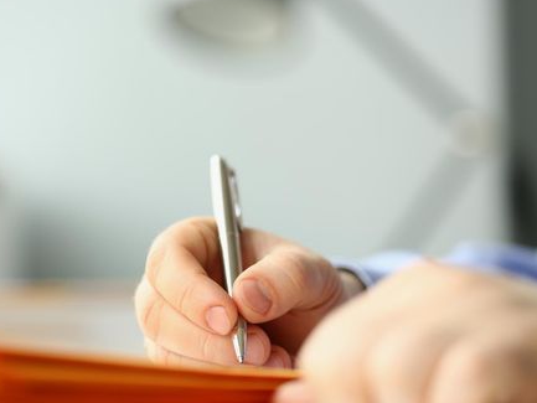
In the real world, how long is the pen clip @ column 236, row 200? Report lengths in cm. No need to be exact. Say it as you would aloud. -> Four centimetres
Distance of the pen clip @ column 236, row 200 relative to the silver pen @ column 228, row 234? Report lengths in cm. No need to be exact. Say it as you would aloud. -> Four centimetres
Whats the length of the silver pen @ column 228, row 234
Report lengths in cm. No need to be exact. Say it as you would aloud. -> Thirteen centimetres
